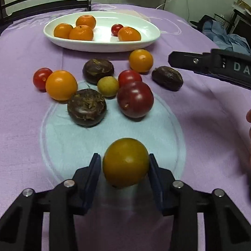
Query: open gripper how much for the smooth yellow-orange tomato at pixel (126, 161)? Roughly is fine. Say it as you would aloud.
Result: four centimetres
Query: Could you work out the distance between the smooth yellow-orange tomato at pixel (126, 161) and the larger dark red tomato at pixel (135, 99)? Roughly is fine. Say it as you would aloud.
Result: seven centimetres
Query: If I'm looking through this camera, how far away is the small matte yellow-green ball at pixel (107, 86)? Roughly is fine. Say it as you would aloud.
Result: sixteen centimetres
